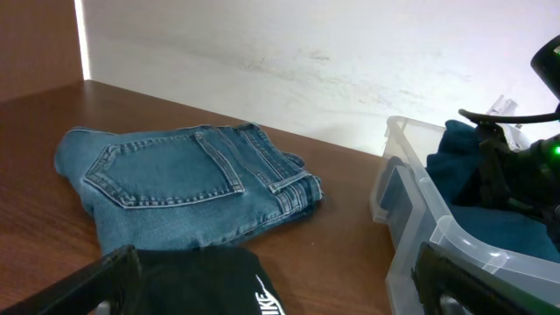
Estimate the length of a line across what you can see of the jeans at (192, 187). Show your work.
Real size ~ 26.6 cm
Edge pixels: (76, 190), (320, 185)
Size in the image = sqrt((320 - 76)**2 + (190 - 185)**2) = 244 px
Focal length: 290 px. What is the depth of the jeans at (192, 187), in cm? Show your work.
Distance from the camera = focal length * real size / size in the image = 290 * 26.6 / 244 = 31.6 cm
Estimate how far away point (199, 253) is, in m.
0.256
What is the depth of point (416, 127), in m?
0.406
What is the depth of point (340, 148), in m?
0.621
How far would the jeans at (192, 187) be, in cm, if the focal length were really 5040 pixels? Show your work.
Distance from the camera = focal length * real size / size in the image = 5040 * 26.6 / 244 = 549.4 cm
